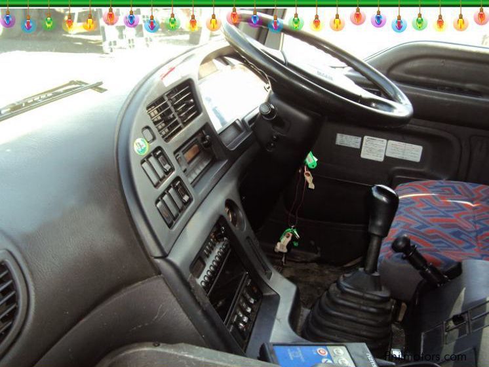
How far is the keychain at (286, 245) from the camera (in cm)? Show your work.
Endpoints: (293, 225), (283, 265)
Actual size ≈ 14.1 cm
Size in the image = √((293 - 283)² + (265 - 225)²) = 41 px
Focal length ≈ 540 px
Distance = focal length × actual size / size in the image = 540 × 14.1 / 41 = 185.7 cm
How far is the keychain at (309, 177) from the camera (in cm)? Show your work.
Endpoints: (305, 166), (312, 189)
Actual size ≈ 8.3 cm
Size in the image = √((312 - 305)² + (189 - 166)²) = 24 px
Distance = focal length × actual size / size in the image = 540 × 8.3 / 24 = 186.8 cm
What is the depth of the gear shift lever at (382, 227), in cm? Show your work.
Endpoints: (382, 184), (374, 273)
Actual size ≈ 21.7 cm
Size in the image = √((382 - 374)² + (273 - 184)²) = 89 px
Distance = focal length × actual size / size in the image = 540 × 21.7 / 89 = 131.7 cm
